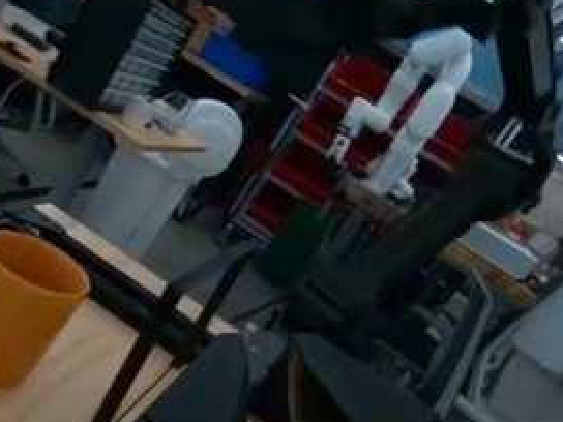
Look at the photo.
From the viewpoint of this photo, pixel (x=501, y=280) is 233.9 centimeters away.
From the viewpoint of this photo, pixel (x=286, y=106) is 382.7 centimeters away.
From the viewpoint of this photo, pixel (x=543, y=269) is 249.9 centimeters away.
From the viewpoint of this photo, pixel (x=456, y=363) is 198.2 centimeters away.
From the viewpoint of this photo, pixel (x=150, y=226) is 281.8 centimeters away.
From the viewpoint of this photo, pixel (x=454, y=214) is 76.8 centimeters away.
